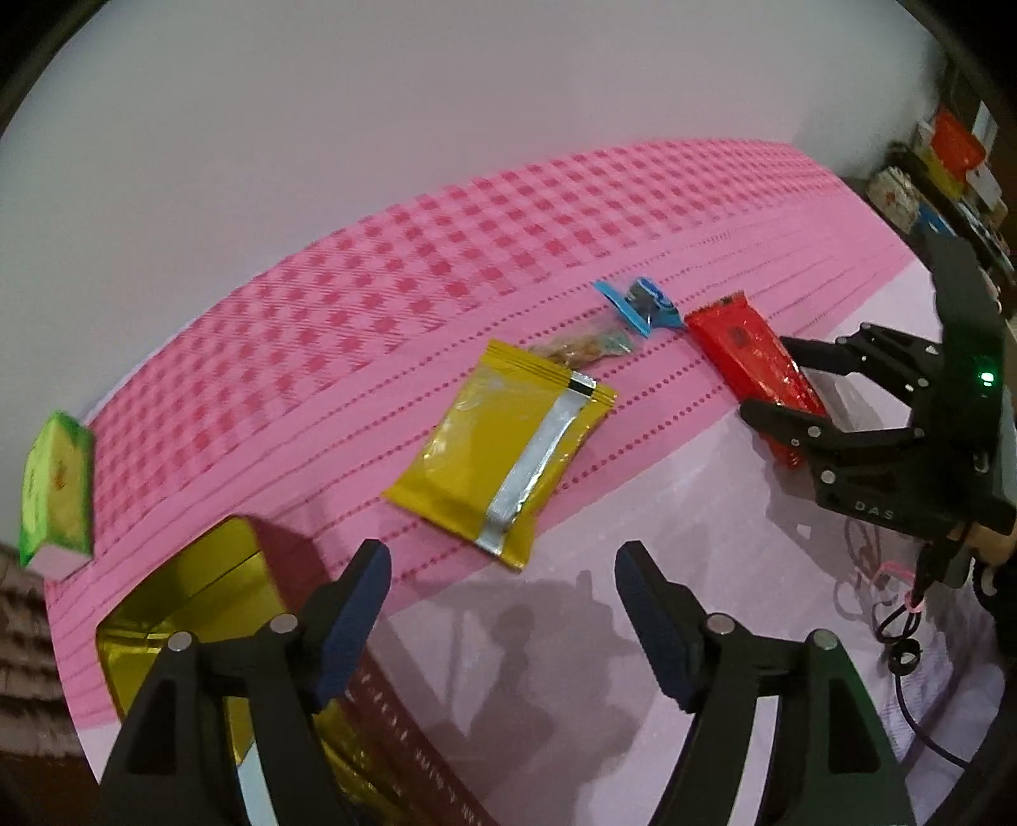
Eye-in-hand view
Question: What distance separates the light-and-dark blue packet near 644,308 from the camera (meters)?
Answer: 0.20

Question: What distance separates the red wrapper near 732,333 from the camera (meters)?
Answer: 0.19

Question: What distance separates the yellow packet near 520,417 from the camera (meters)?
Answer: 0.18

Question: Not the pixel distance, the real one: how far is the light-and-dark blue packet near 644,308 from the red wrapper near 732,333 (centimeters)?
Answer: 6

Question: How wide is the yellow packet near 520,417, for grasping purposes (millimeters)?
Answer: 60

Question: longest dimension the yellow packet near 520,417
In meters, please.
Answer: 0.09

